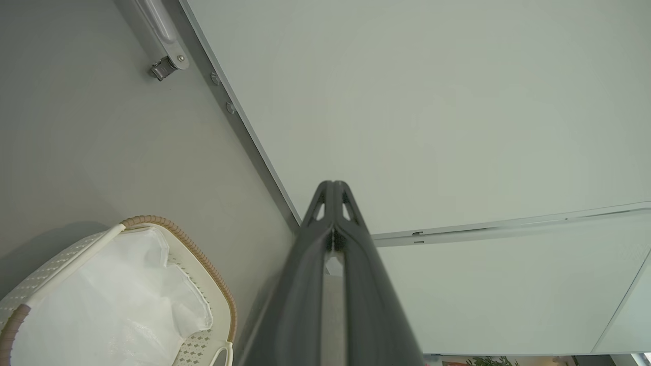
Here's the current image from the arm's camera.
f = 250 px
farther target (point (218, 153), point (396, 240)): Point (396, 240).
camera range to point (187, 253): 15.8 inches.
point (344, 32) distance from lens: 21.5 inches.
